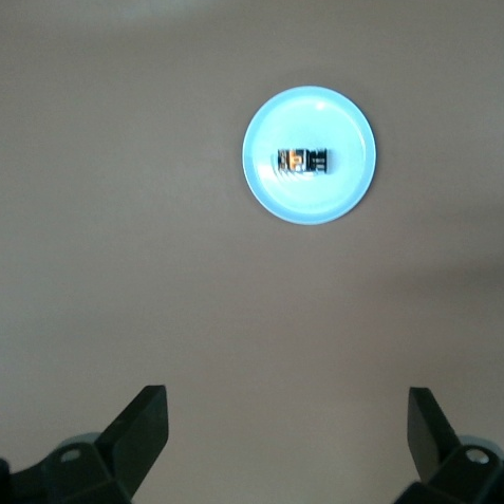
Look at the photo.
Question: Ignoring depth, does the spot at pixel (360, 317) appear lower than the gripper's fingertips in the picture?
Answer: no

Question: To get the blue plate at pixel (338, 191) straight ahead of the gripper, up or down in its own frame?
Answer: up

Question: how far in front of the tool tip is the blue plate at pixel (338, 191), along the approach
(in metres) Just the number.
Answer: 0.428

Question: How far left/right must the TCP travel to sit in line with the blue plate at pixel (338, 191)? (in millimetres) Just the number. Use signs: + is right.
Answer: +44

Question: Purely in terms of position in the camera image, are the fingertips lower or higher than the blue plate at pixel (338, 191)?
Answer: lower

